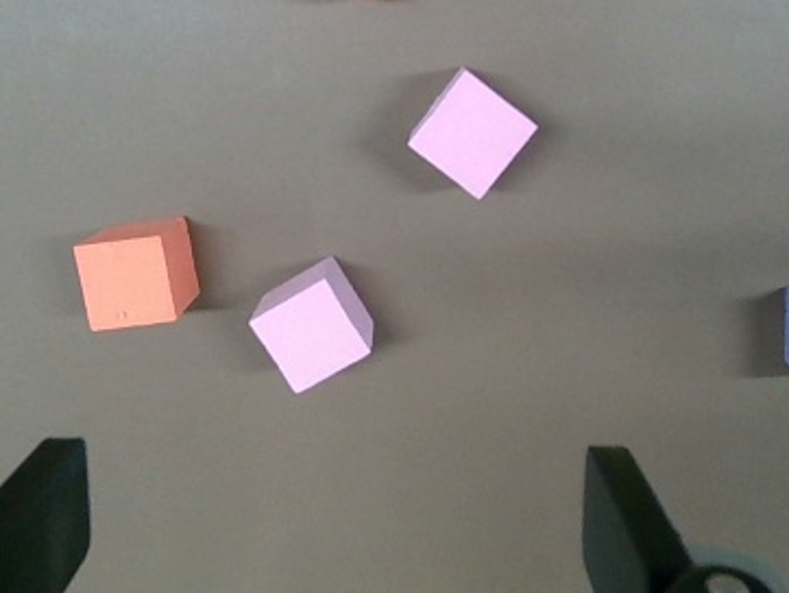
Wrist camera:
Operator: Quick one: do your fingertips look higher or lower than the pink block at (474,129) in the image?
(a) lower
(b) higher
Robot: (a)
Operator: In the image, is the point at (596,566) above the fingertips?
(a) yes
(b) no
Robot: (b)
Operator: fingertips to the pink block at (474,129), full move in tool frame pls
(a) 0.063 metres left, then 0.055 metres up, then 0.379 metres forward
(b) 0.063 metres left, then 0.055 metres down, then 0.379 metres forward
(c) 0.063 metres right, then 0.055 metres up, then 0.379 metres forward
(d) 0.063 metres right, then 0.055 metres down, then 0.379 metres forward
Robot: (c)
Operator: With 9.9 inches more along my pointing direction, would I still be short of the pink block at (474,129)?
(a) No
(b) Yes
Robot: (b)
